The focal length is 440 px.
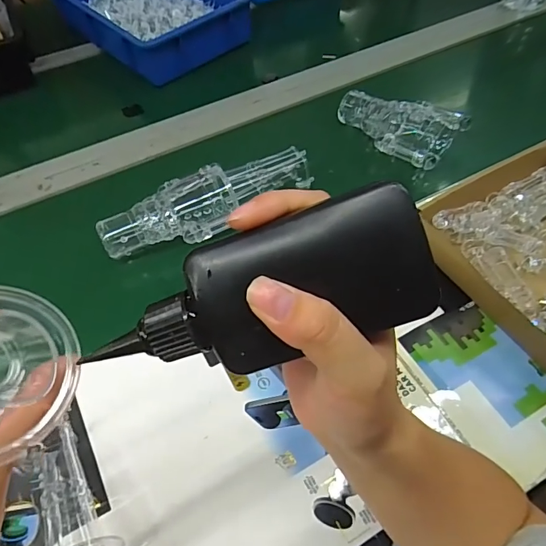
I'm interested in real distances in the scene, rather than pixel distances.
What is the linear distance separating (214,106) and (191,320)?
2.349ft

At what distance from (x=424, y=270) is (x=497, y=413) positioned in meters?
0.36

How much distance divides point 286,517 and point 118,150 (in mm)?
602

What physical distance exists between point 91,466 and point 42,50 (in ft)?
2.72

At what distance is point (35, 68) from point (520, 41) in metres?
1.04

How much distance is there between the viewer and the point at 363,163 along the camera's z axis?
699 millimetres

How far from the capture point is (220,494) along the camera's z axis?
40.7cm

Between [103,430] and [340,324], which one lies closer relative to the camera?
[340,324]

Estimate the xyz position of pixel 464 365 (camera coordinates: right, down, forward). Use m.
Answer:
(0.208, 0.100, 0.474)

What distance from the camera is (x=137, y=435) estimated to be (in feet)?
1.46

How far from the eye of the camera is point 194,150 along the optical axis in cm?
72.3

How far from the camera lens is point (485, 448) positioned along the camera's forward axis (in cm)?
42.4

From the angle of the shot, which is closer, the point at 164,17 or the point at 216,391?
the point at 216,391

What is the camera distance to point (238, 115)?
0.78 m

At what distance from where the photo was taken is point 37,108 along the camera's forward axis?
913 millimetres

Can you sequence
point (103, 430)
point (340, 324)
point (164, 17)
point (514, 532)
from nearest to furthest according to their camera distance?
point (340, 324)
point (514, 532)
point (103, 430)
point (164, 17)

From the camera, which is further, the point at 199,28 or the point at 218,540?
the point at 199,28

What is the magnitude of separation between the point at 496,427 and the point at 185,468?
310 millimetres

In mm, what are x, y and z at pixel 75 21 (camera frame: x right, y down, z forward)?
(-407, -519, 901)

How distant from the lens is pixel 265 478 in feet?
1.36

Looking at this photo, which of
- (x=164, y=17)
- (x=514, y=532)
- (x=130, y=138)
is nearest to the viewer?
(x=514, y=532)

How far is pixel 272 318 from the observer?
0.15 meters

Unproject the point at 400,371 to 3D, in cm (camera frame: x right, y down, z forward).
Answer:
(13.8, 10.7, 47.4)
